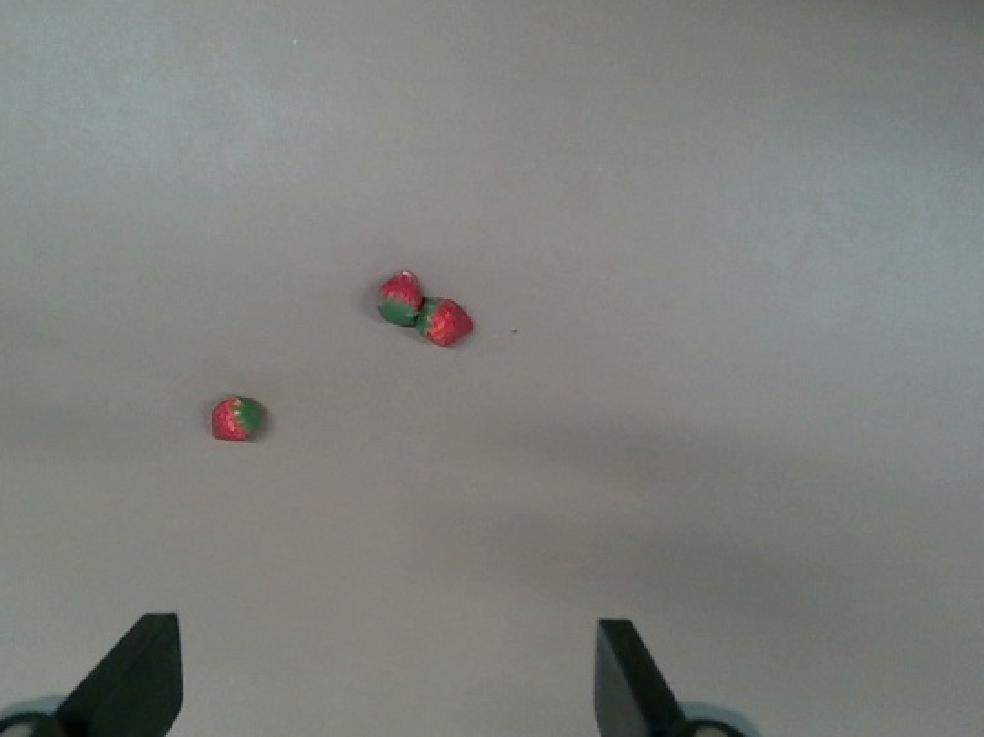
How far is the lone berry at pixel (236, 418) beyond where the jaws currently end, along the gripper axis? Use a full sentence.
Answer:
In the gripper's forward direction, the gap from the tips to the lone berry at pixel (236, 418) measures 13.1 inches.
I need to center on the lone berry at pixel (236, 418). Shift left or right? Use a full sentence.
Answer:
Measured against the claw, the lone berry at pixel (236, 418) lies left.
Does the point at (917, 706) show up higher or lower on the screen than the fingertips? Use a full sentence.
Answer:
The point at (917, 706) is lower in the picture.
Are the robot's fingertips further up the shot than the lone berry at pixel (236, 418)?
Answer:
No.
